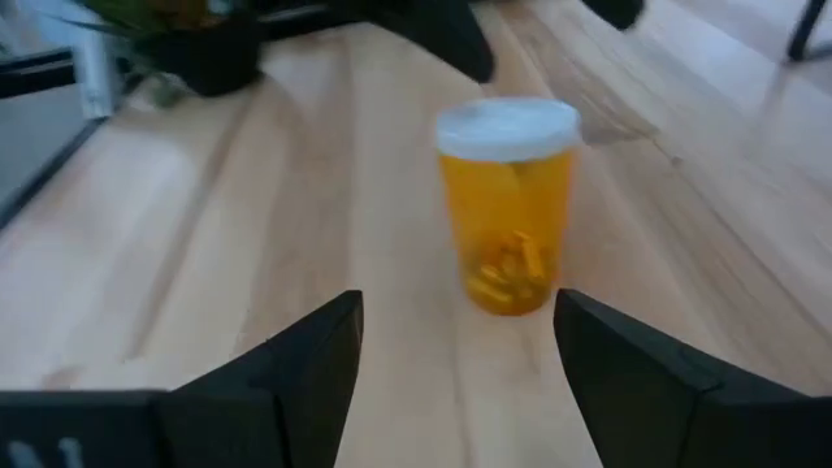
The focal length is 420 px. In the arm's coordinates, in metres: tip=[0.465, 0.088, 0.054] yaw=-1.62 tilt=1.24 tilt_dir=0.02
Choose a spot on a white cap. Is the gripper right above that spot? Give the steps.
White cap: at (501, 129)
Where the gripper would land: (483, 405)
Error right in the image ≈ 0.018 m
Error up in the image ≈ 0.044 m
Image right, in the arm's axes = (cos(yaw), sin(yaw)) = (cos(-1.62), sin(-1.62)) = (-0.049, -0.999)
Image up, in the arm's axes = (-sin(yaw), cos(yaw)) = (0.999, -0.049)
Move = error right * image right + error up * image up = 0.018 * (-0.049, -0.999) + 0.044 * (0.999, -0.049) = (0.043, -0.020) m
New position = tip + move = (0.465, 0.088) + (0.043, -0.020) = (0.508, 0.068) m
Length of the move = sqrt(0.043^2 + (-0.020)^2) = 0.047 m
Lined up (within 0.02 m)? 0.047 >= 0.02, so no
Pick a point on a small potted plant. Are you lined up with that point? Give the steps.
Small potted plant: at (195, 43)
Where the gripper would land: (483, 405)
Error right in the image ≈ -0.184 m
Error up in the image ≈ 0.271 m
Image right, in the arm's axes = (cos(yaw), sin(yaw)) = (cos(-1.62), sin(-1.62)) = (-0.049, -0.999)
Image up, in the arm's axes = (-sin(yaw), cos(yaw)) = (0.999, -0.049)
Move = error right * image right + error up * image up = -0.184 * (-0.049, -0.999) + 0.271 * (0.999, -0.049) = (0.280, 0.171) m
New position = tip + move = (0.465, 0.088) + (0.280, 0.171) = (0.745, 0.259) m
Length of the move = sqrt(0.280^2 + 0.171^2) = 0.328 m
Lined up (within 0.02 m)? 0.328 >= 0.02, so no
